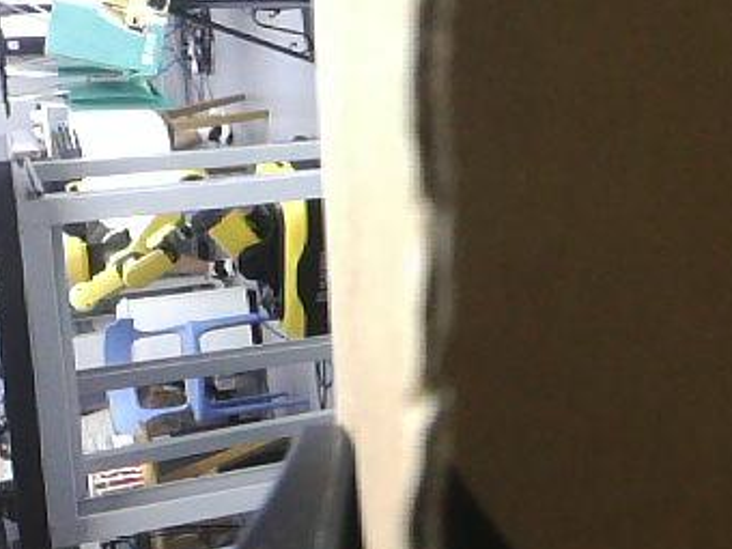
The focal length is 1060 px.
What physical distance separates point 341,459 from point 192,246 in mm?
3164

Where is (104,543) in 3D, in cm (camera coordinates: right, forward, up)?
(-46.0, 190.7, -47.2)

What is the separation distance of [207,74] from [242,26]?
76.7cm

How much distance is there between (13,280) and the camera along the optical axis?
1622 mm

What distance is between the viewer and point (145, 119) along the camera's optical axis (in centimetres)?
318.1

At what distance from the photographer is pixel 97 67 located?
9.797 feet

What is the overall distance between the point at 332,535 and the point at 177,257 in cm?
311.6

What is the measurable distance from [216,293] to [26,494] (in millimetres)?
2520

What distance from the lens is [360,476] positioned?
10.5cm

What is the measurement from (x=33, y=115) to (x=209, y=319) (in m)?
1.335

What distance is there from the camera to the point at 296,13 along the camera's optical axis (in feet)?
11.586

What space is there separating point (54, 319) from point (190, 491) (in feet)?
1.354

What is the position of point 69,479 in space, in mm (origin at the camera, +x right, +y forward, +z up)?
(-479, 1747, -330)

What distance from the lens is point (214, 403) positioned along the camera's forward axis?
409.8cm

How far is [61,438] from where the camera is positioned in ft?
5.668

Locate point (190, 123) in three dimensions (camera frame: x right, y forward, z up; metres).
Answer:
(-0.676, 4.073, 0.582)

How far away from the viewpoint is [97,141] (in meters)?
3.082

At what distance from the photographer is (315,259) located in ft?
10.800
